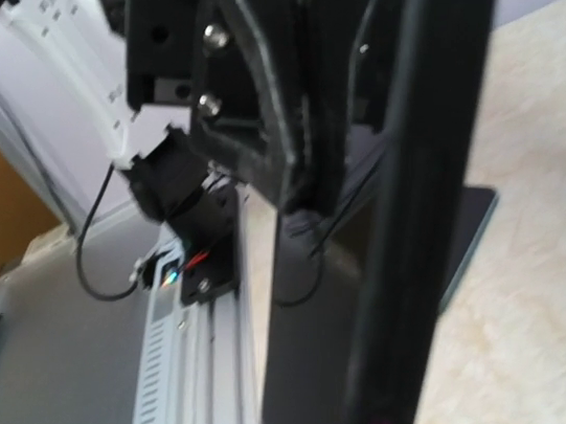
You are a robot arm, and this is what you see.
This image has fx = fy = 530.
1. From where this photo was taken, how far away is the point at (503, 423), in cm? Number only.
31.0
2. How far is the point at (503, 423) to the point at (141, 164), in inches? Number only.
15.7
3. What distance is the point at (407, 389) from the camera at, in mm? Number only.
70
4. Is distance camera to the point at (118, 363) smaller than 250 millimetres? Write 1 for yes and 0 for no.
0
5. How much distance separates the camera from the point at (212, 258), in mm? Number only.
588
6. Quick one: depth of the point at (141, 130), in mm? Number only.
510
